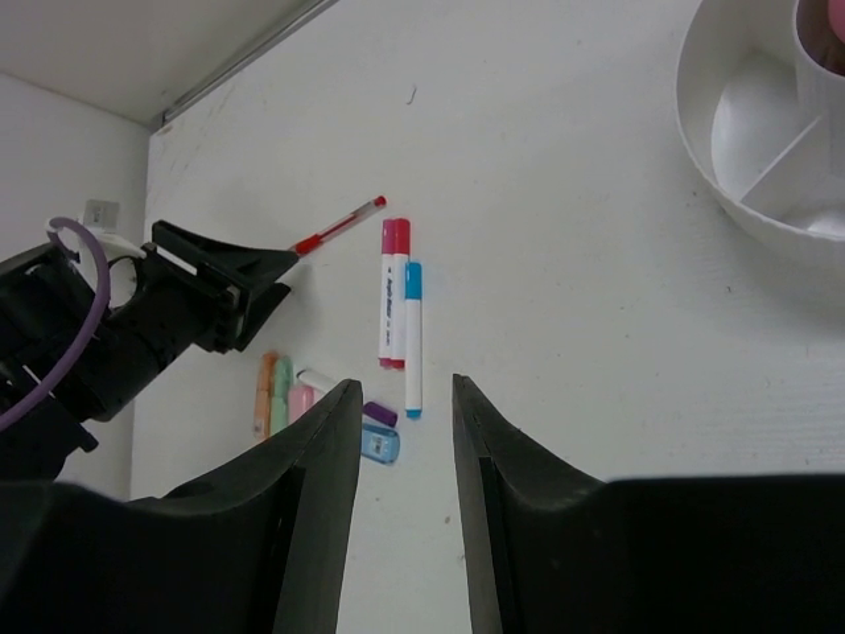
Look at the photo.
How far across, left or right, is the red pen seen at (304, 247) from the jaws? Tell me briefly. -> Roughly 4.4 inches to the left.
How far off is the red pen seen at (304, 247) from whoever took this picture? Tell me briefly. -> That's 20.1 inches.
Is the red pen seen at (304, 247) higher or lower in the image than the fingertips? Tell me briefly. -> The red pen seen at (304, 247) is higher in the image.
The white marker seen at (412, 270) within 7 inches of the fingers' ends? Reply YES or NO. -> NO
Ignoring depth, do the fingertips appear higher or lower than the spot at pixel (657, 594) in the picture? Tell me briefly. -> In the picture, the fingertips appear higher than the spot at pixel (657, 594).
